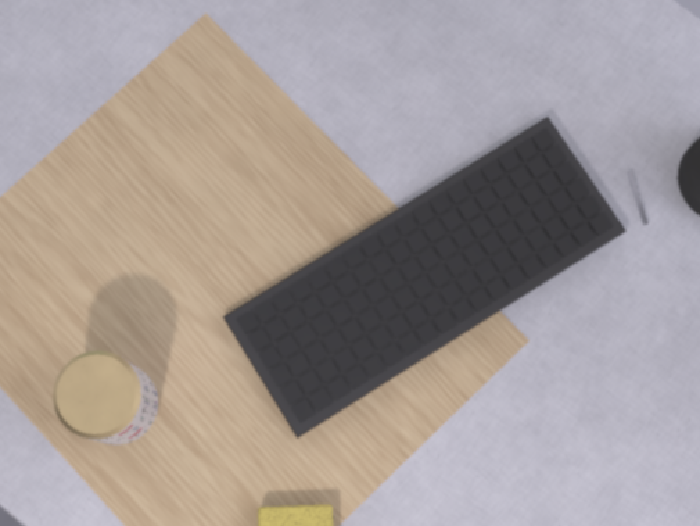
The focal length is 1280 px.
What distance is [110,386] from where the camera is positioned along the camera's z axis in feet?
3.496

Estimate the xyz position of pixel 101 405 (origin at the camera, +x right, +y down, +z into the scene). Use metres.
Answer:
(-0.206, 0.119, 1.063)

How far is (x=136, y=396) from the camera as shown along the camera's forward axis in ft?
3.495

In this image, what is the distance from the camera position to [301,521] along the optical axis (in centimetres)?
112.9

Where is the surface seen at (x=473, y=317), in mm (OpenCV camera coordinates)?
(112, 49, 1175)

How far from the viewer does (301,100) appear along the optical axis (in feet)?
4.027

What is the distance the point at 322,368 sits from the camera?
3.814 ft

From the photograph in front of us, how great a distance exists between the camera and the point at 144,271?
1195 millimetres

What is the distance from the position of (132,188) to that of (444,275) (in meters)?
0.305

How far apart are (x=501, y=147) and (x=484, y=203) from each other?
57mm

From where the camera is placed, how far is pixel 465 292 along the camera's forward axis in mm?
1176

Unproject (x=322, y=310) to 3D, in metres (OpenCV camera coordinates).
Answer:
(-0.025, 0.043, 1.172)

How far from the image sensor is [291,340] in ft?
3.829

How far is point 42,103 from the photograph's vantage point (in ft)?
4.022
